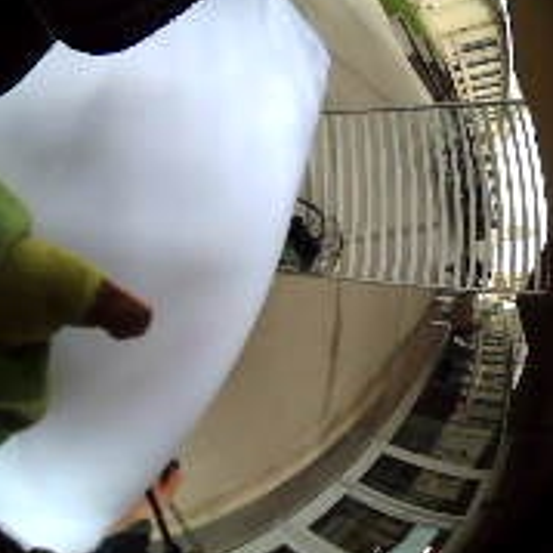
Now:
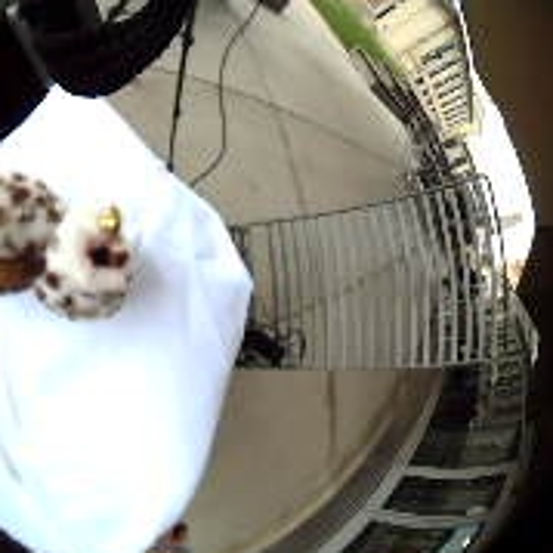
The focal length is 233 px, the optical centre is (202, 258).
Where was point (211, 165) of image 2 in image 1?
hidden
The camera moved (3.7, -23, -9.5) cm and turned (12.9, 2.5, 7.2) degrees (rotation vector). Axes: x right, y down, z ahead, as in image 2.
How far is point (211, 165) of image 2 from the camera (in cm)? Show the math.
Same point in image 1: hidden, so can't triangulate
Depth: about 108.3 cm
